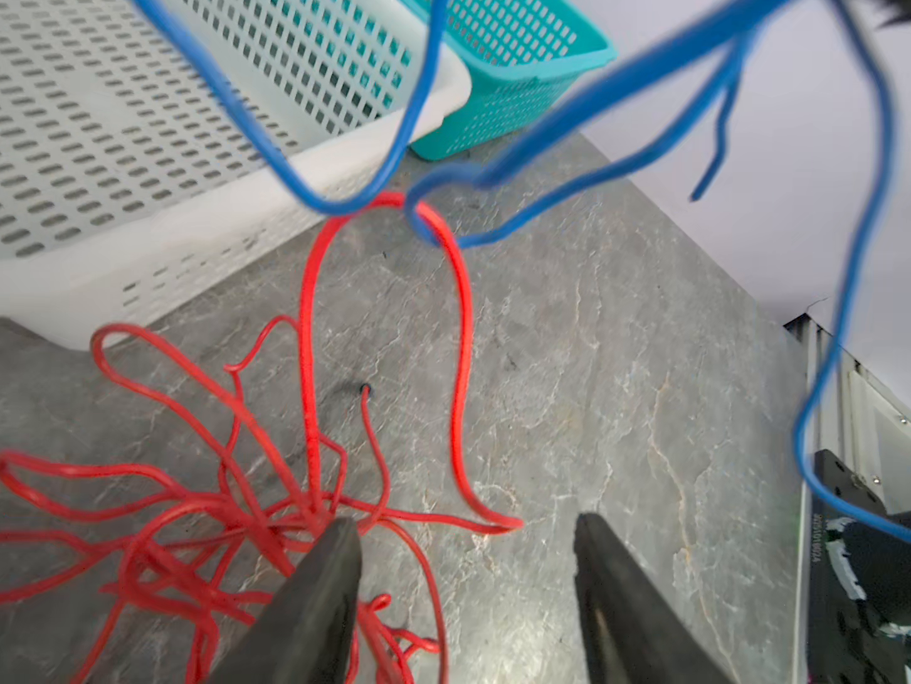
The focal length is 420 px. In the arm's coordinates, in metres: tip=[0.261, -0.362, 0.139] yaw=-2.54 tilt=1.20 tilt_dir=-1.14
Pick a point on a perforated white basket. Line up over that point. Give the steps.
Perforated white basket: pixel (64, 193)
Going straight down, the gripper lands at: (339, 611)
Offset right in the image: about -0.170 m
Offset up in the image: about 0.158 m
Image right, in the arm's axes = (cos(yaw), sin(yaw)) = (cos(-2.54), sin(-2.54)) = (-0.824, -0.566)
Image up, in the arm's axes = (-sin(yaw), cos(yaw)) = (0.566, -0.824)
Move = offset right * image right + offset up * image up = -0.170 * (-0.824, -0.566) + 0.158 * (0.566, -0.824) = (0.230, -0.034) m
Goal = tip + move = (0.261, -0.362) + (0.230, -0.034) = (0.491, -0.396) m
Distance to move = sqrt(0.230^2 + (-0.034)^2) = 0.232 m
Lined up before moving (within 0.02 m)? 0.232 >= 0.02, so no
